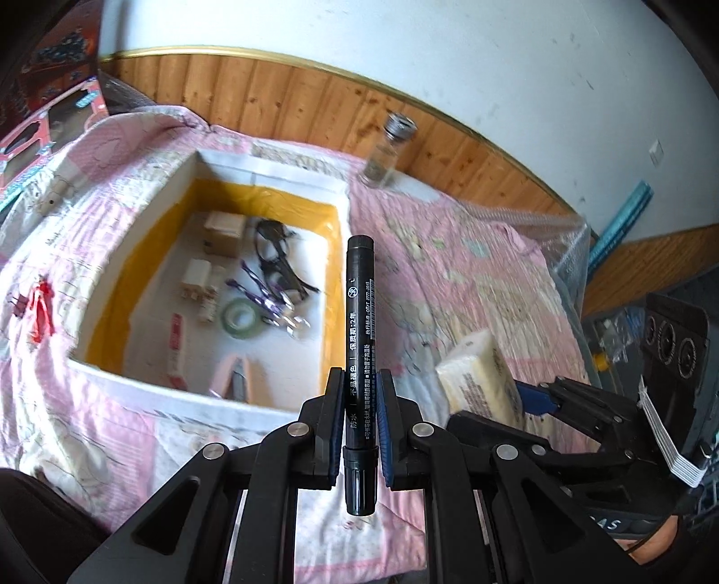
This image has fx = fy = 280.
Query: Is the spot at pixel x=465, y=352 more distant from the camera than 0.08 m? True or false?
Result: True
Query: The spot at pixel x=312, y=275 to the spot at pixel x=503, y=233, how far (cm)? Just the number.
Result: 70.2
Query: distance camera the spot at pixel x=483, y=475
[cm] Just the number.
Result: 6.2
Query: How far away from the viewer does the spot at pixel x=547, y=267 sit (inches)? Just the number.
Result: 31.2
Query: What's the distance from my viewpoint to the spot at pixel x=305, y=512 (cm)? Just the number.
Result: 21.4
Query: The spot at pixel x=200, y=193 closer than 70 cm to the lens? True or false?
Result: True
